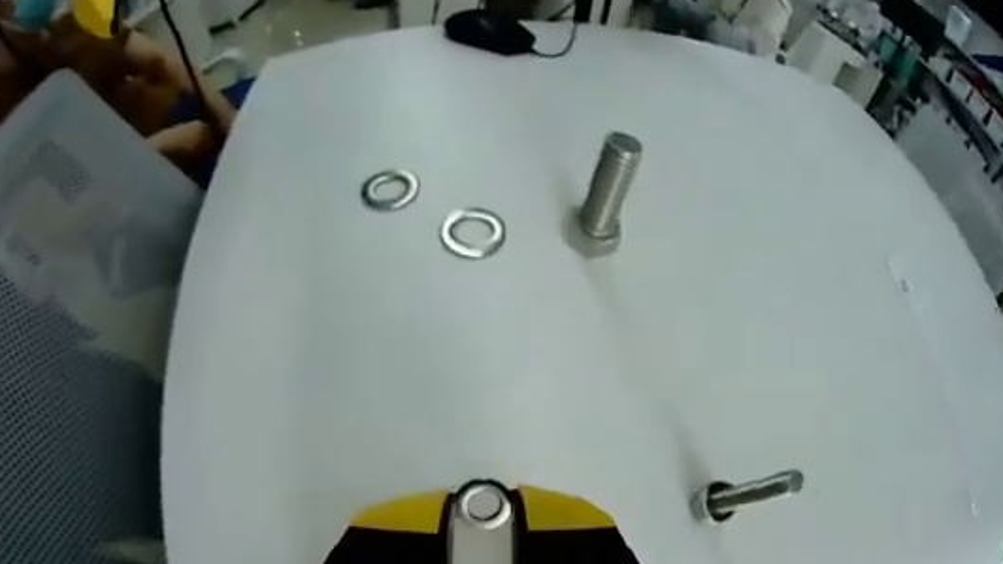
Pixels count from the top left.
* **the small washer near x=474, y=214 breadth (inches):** 1.4
